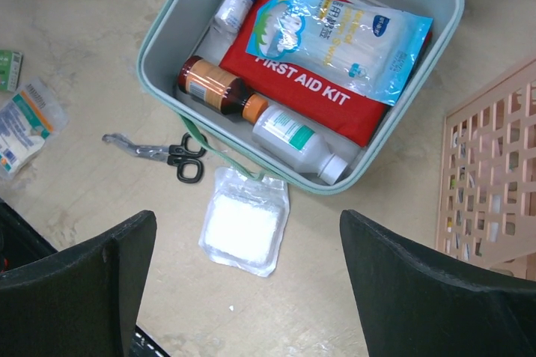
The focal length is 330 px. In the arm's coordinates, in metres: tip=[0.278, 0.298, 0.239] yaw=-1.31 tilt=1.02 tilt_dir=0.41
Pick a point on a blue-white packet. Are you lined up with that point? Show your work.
Blue-white packet: at (339, 35)
Going straight down, the gripper lands at: (295, 217)
Error right in the picture ~ 0.053 m
Error up in the picture ~ 0.186 m
Picture right, in the arm's axes = (cos(yaw), sin(yaw)) = (cos(-1.31), sin(-1.31)) = (0.258, -0.966)
Picture up, in the arm's axes = (-sin(yaw), cos(yaw)) = (0.966, 0.258)
Move = error right * picture right + error up * picture up = 0.053 * (0.258, -0.966) + 0.186 * (0.966, 0.258) = (0.193, -0.003) m
Goal = tip + move = (0.278, 0.298) + (0.193, -0.003) = (0.471, 0.295) m
Length of the move = sqrt(0.193**2 + (-0.003)**2) = 0.193 m
Lined up (within 0.02 m)? 0.193 >= 0.02, so no
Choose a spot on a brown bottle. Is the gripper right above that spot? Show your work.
Brown bottle: at (215, 81)
Going straight down, the gripper lands at: (295, 217)
Error right in the picture ~ -0.076 m
Error up in the picture ~ 0.143 m
Picture right, in the arm's axes = (cos(yaw), sin(yaw)) = (cos(-1.31), sin(-1.31)) = (0.258, -0.966)
Picture up, in the arm's axes = (-sin(yaw), cos(yaw)) = (0.966, 0.258)
Move = error right * picture right + error up * picture up = -0.076 * (0.258, -0.966) + 0.143 * (0.966, 0.258) = (0.119, 0.110) m
Goal = tip + move = (0.278, 0.298) + (0.119, 0.110) = (0.397, 0.408) m
Length of the move = sqrt(0.119**2 + 0.110**2) = 0.162 m
Lined up (within 0.02 m)? 0.162 >= 0.02, so no
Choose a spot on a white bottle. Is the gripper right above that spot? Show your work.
White bottle: at (294, 140)
Going straight down, the gripper lands at: (295, 217)
Error right in the picture ~ 0.006 m
Error up in the picture ~ 0.076 m
Picture right, in the arm's axes = (cos(yaw), sin(yaw)) = (cos(-1.31), sin(-1.31)) = (0.258, -0.966)
Picture up, in the arm's axes = (-sin(yaw), cos(yaw)) = (0.966, 0.258)
Move = error right * picture right + error up * picture up = 0.006 * (0.258, -0.966) + 0.076 * (0.966, 0.258) = (0.075, 0.014) m
Goal = tip + move = (0.278, 0.298) + (0.075, 0.014) = (0.353, 0.312) m
Length of the move = sqrt(0.075**2 + 0.014**2) = 0.076 m
Lined up (within 0.02 m)? 0.076 >= 0.02, so no
